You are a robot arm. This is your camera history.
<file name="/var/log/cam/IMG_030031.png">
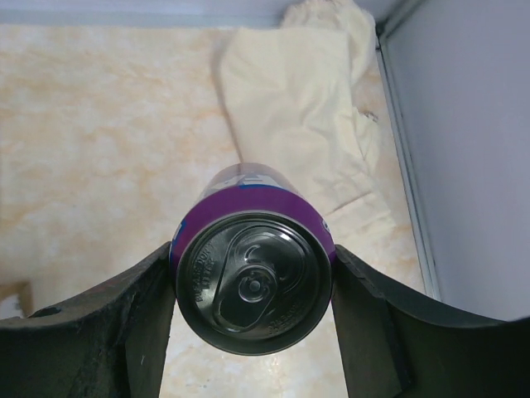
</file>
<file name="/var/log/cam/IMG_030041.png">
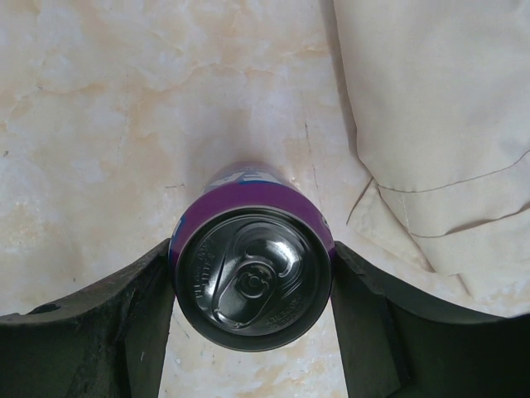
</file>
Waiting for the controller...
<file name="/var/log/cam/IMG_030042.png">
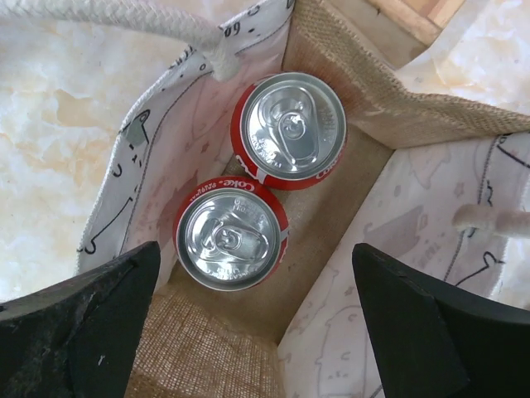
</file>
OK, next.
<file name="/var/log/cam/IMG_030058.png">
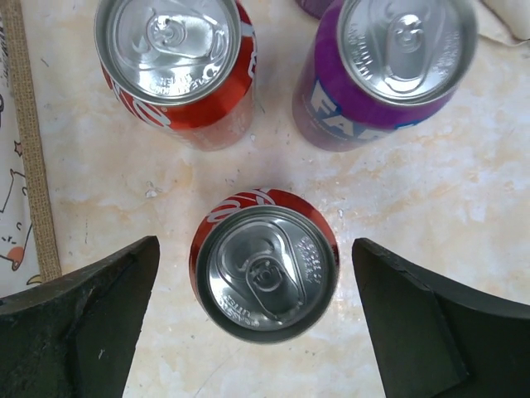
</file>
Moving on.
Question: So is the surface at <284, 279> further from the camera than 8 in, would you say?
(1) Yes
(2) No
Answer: 2

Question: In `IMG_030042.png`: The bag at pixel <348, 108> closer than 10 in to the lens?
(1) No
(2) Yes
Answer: 2

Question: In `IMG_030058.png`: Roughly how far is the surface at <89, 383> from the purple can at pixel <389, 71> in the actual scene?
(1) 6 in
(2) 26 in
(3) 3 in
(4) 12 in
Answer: 1

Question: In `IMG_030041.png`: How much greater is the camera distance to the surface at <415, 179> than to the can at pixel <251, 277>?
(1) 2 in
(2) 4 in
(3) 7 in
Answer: 2

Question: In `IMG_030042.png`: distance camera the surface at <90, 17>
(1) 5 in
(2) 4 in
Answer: 2

